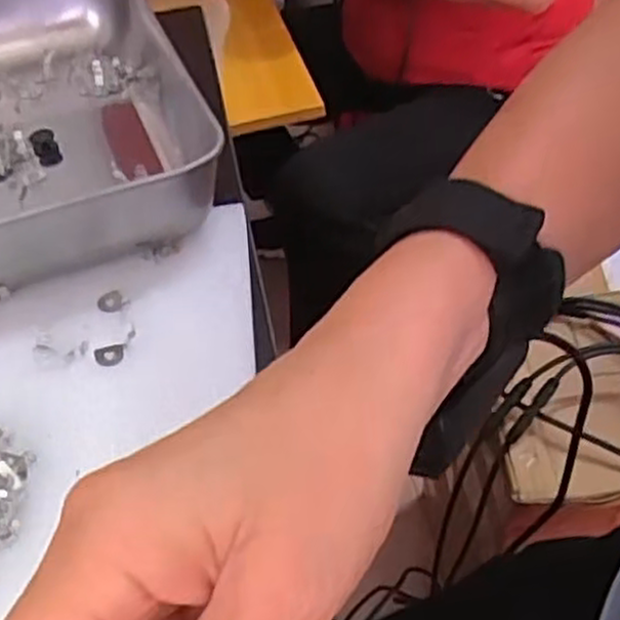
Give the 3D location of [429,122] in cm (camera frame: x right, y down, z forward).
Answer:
(14.9, -22.9, 99.7)

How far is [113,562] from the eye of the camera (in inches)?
6.46

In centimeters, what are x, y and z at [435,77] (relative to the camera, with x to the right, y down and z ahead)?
(16.4, -30.1, 105.8)

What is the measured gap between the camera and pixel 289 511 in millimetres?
173

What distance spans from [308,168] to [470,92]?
247 mm

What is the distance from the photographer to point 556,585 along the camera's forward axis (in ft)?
1.455

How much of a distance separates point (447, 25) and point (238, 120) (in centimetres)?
30.1

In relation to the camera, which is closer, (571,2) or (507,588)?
(507,588)

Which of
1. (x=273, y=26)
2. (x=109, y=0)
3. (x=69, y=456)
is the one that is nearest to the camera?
(x=69, y=456)

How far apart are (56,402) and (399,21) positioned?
2.817ft

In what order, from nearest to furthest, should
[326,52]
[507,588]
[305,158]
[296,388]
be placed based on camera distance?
[296,388], [507,588], [305,158], [326,52]

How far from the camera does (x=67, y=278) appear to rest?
0.363m

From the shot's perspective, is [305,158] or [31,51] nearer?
[31,51]

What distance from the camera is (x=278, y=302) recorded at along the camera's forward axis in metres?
1.449

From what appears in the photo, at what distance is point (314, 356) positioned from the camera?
206mm

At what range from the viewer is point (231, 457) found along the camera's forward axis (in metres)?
0.177

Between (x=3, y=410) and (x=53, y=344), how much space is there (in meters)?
0.037

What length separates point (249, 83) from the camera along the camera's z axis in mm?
954

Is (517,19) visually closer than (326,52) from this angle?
Yes

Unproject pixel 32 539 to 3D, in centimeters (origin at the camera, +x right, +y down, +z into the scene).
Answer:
(-9.8, 8.1, 27.7)

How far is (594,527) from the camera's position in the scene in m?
0.590

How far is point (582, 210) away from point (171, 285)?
179 millimetres
